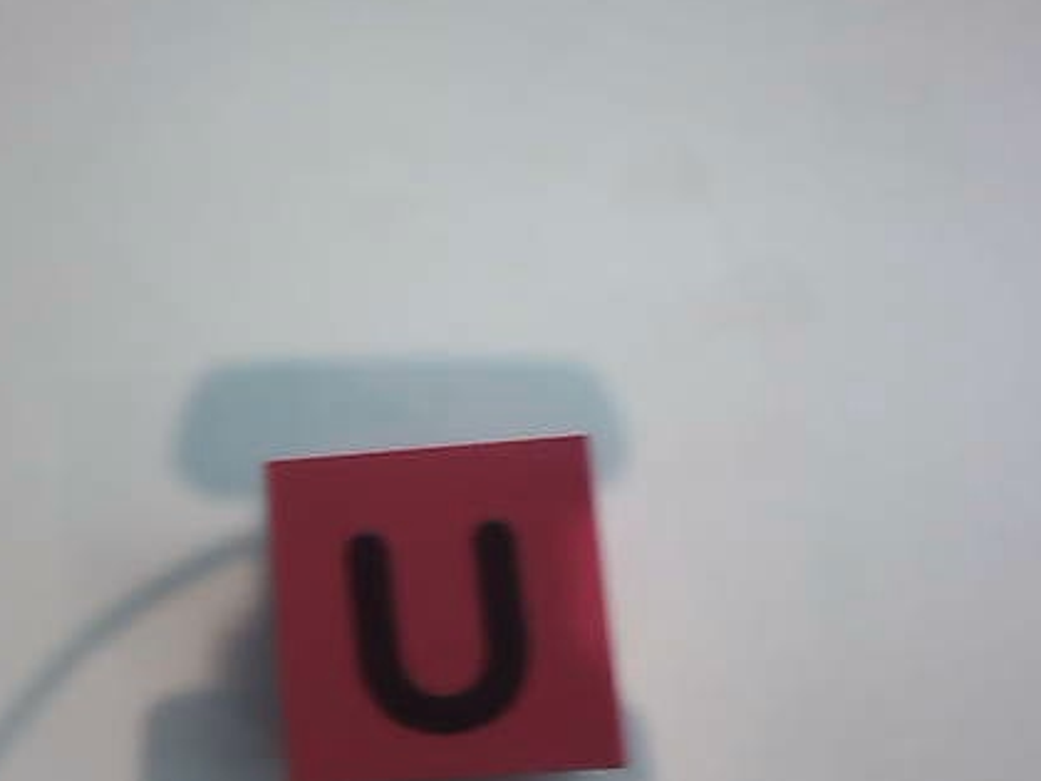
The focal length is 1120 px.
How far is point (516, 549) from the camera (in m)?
0.172
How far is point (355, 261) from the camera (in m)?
0.231
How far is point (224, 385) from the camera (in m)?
0.229
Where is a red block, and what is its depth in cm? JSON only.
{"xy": [437, 569], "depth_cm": 17.2}
